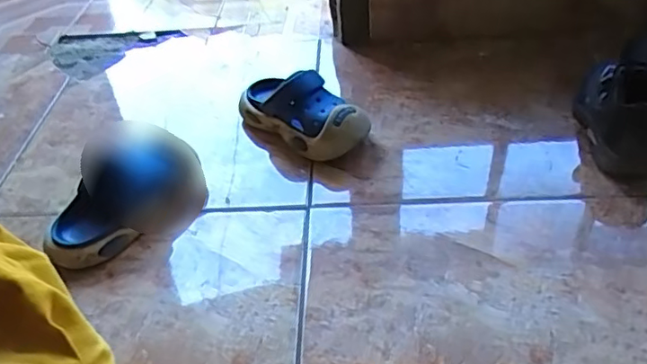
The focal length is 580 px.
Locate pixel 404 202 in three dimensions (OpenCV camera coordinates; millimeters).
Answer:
(94, 24, 673)

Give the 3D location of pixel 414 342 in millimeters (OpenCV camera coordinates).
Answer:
(82, 145, 524)

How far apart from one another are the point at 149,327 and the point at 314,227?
7.92 inches

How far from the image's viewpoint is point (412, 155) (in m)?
0.718

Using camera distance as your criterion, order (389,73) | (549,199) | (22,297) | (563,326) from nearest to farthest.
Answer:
(22,297) < (563,326) < (549,199) < (389,73)

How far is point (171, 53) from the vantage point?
3.548 feet

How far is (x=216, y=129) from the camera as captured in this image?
3.508 ft

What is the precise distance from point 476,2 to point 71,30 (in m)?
0.786

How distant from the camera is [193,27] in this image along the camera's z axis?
113.4 centimetres

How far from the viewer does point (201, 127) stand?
42.47 inches

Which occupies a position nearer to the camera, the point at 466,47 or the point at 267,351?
the point at 267,351

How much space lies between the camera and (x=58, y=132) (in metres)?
0.818

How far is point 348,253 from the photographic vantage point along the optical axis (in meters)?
0.611

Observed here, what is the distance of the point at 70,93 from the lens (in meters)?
0.895

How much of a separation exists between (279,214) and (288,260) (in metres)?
0.074

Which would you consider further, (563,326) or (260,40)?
(260,40)

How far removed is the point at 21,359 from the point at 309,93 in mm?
501

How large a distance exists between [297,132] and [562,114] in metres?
0.346

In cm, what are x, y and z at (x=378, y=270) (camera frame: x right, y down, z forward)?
(5.6, 9.0, 58.9)

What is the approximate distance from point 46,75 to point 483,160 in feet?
2.320

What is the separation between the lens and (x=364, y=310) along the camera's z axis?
0.556 m

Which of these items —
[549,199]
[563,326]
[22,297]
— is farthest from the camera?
[549,199]

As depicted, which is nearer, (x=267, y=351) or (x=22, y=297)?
(x=22, y=297)
